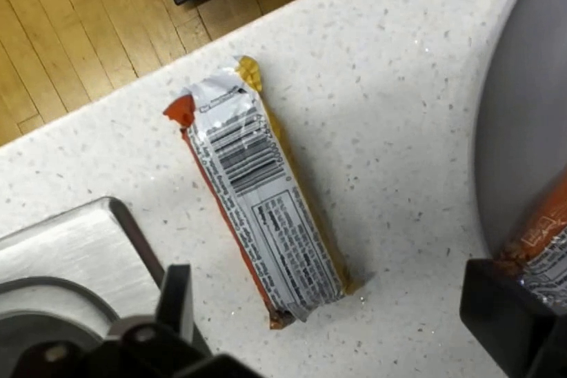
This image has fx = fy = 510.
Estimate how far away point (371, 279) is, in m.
0.252
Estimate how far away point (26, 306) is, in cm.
27.1
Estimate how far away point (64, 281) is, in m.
0.263
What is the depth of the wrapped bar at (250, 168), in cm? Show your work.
Real span: about 11.6 cm
Edges: (205, 78), (319, 305)
Apparent span = sqrt((319 - 205)^2 + (305 - 78)^2) = 254 px
Distance from the camera = focal length * real span / apparent span = 510 * 11.6 / 254 = 23.3 cm
